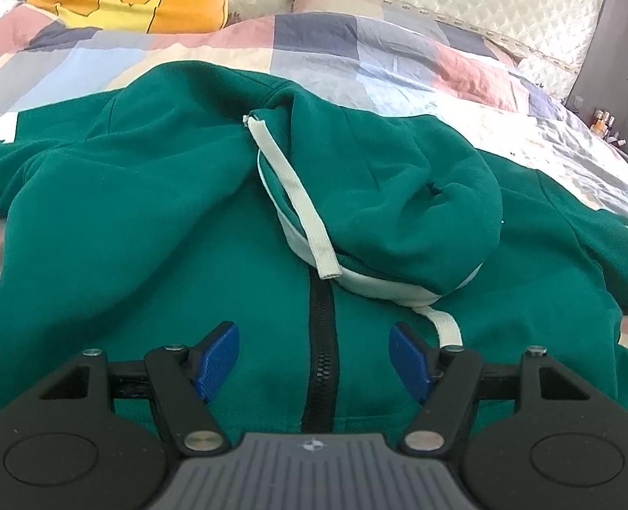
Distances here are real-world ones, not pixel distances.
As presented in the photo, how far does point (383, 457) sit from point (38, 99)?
1.974ft

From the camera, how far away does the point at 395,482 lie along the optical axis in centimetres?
5.1

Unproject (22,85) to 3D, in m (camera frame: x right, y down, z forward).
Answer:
(-0.481, -0.275, 0.431)

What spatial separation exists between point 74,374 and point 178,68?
36.8 cm

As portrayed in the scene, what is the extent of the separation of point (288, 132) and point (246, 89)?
84 millimetres

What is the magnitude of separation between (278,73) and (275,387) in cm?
53.8

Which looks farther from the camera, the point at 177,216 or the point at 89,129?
the point at 89,129

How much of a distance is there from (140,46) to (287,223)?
0.582 m

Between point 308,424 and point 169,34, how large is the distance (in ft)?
2.533

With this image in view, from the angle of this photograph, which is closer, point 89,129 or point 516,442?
point 516,442

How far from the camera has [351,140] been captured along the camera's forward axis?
34.0cm

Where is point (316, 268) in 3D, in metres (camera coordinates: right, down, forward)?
(0.001, 0.009, 0.243)

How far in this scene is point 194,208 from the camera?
0.236 m

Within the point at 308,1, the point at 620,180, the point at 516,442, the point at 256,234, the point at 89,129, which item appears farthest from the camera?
the point at 308,1

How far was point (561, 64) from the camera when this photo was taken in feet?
3.138

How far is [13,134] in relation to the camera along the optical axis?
31.6 cm

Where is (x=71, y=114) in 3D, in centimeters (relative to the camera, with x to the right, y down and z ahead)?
(-28.0, -15.9, 34.5)

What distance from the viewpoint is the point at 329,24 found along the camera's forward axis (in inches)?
25.92

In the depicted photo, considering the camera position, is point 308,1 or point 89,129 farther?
point 308,1

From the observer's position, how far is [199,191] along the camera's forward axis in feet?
0.818

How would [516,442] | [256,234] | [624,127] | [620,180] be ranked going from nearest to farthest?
[516,442]
[256,234]
[620,180]
[624,127]

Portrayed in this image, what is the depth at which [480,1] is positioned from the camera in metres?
0.843

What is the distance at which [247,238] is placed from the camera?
0.834 ft
